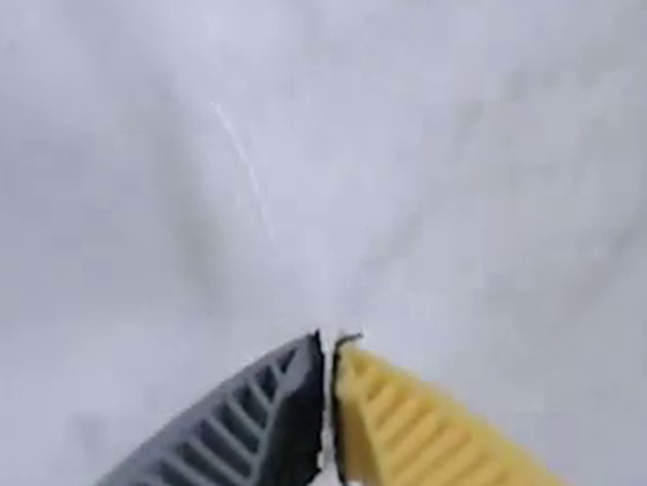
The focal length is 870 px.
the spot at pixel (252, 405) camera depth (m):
0.12
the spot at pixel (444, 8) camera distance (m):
0.16
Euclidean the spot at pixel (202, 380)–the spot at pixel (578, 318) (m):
0.07
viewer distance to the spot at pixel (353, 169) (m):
0.16
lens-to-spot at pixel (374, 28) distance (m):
0.16
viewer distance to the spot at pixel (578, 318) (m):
0.17
